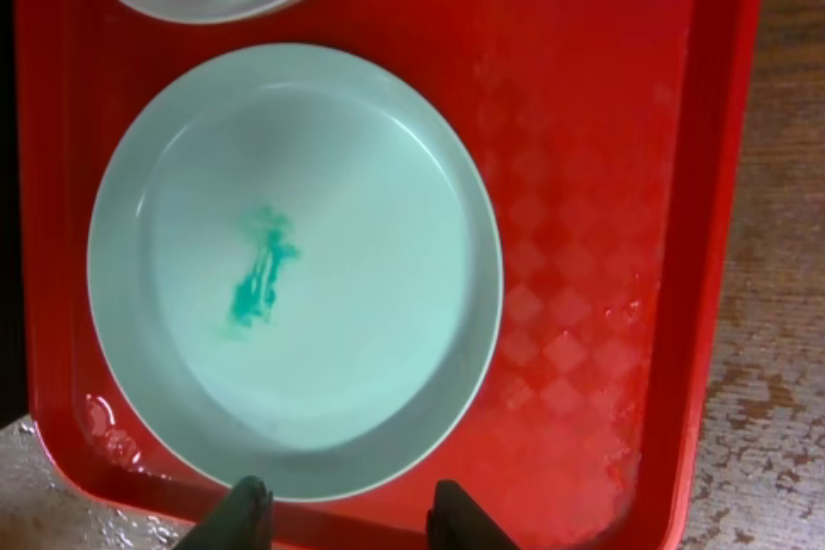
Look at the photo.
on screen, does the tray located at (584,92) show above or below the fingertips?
In the image, the tray located at (584,92) is above the fingertips.

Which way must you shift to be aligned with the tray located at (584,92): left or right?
From what I can see, right.

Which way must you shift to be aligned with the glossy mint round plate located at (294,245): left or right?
From what I can see, left.

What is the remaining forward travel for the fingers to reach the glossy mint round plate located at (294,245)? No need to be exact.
Looks like 16 cm.

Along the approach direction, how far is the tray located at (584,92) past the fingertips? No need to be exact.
14 cm in the pointing direction.

